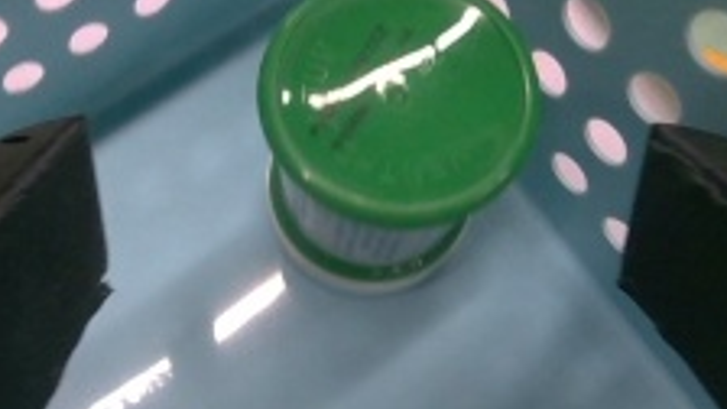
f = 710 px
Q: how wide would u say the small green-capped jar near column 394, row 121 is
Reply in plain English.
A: Probably around 3.9 centimeters.
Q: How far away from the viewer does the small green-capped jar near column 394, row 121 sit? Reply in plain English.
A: That's 9.8 centimeters.
